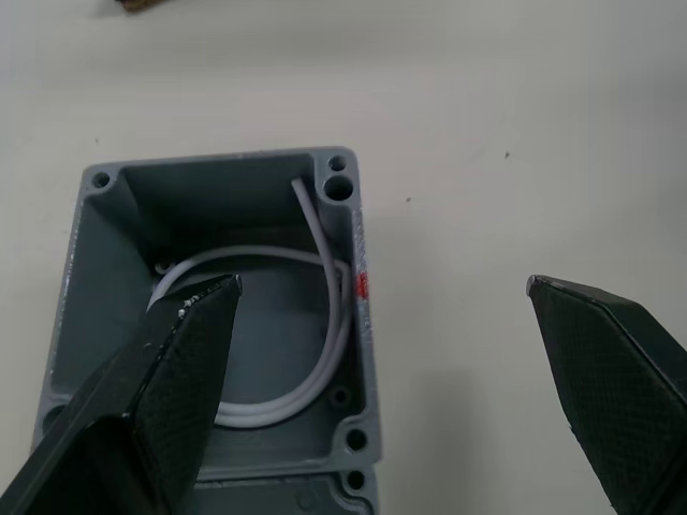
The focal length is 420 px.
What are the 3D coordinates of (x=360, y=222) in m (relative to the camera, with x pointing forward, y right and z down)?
(0.111, 0.005, -0.008)

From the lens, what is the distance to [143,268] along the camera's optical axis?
0.455 ft

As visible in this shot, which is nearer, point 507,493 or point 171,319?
point 171,319

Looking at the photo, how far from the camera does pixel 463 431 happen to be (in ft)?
0.394

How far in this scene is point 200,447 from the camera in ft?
0.242

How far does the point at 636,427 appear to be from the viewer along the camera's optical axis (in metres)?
0.063

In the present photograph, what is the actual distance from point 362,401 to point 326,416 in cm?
2.7

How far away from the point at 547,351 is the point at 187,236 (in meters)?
0.117

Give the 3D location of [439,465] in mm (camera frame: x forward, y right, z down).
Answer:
(117, 27, 59)

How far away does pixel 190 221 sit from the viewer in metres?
0.141

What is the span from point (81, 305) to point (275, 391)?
2.33 inches

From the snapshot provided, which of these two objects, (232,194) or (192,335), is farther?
(232,194)

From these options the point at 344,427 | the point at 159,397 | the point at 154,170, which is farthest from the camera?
the point at 154,170

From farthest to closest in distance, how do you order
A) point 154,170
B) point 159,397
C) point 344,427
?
1. point 154,170
2. point 344,427
3. point 159,397

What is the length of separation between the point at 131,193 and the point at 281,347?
6.5cm

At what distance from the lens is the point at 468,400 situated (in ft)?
0.405

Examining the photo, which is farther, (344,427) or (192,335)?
(344,427)

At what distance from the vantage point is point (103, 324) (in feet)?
0.384

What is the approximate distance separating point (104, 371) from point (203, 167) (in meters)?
0.071

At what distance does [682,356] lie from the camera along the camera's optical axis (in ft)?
0.204

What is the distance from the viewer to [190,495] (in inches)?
2.82

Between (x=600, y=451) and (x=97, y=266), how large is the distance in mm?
125

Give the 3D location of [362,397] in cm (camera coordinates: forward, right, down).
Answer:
(10.3, 0.5, 3.5)
